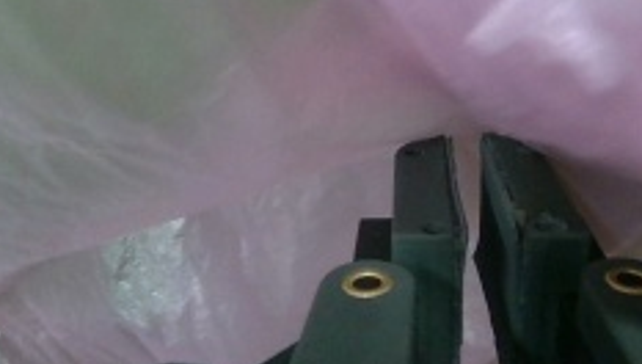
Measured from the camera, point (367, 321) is 63 millimetres away.
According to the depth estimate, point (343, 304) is 66 millimetres from the camera.
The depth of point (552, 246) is 72 millimetres.
